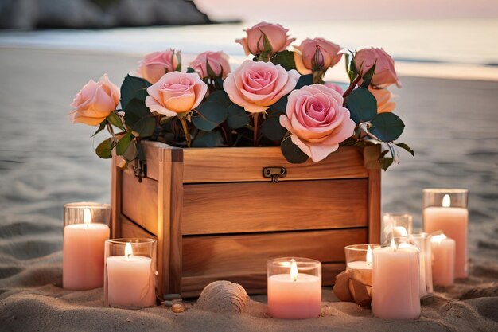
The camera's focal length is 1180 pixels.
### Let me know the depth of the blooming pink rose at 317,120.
145 centimetres.

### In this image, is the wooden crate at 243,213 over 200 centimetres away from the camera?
No.

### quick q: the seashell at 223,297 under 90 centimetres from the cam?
No.

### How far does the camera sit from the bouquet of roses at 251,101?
147 centimetres.

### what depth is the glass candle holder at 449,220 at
166 centimetres.

